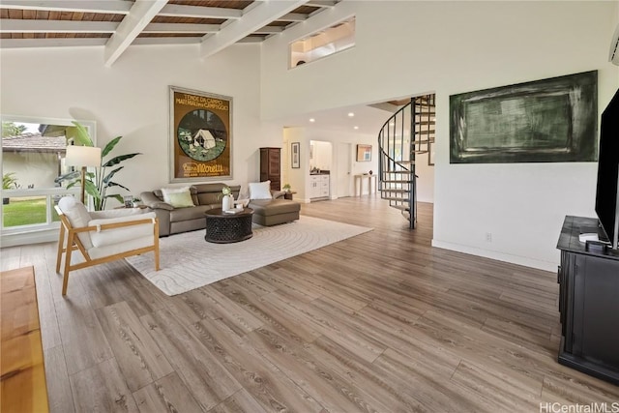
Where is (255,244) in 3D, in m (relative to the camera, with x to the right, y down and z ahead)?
(-0.87, 0.61, 4.71)

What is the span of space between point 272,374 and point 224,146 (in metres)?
6.18

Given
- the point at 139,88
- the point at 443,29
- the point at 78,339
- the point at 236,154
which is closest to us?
the point at 78,339

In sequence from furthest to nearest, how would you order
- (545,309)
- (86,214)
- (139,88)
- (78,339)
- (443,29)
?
(139,88)
(443,29)
(86,214)
(545,309)
(78,339)

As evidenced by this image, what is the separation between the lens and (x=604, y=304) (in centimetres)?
174

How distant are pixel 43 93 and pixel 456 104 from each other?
6413 mm

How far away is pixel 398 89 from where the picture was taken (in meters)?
4.81

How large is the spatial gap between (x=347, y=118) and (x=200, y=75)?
3.74 meters

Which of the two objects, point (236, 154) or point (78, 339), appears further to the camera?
point (236, 154)

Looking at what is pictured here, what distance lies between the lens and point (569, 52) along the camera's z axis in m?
3.30

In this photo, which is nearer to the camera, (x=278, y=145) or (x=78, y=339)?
(x=78, y=339)

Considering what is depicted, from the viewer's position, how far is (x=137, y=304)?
2695 mm

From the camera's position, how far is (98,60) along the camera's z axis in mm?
5141

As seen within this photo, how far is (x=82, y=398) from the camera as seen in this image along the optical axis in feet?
5.28

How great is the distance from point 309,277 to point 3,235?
4.92 metres

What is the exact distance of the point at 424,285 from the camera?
3127 mm

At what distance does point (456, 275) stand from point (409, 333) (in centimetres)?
154

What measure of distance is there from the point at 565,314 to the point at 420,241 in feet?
9.86

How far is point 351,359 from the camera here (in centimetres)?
195

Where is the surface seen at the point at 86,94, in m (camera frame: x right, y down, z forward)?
(-3.89, -1.96, 5.08)

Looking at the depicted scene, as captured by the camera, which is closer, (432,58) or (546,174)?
(546,174)

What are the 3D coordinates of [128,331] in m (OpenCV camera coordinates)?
(-1.41, 0.97, 2.25)

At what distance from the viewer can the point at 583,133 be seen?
128 inches
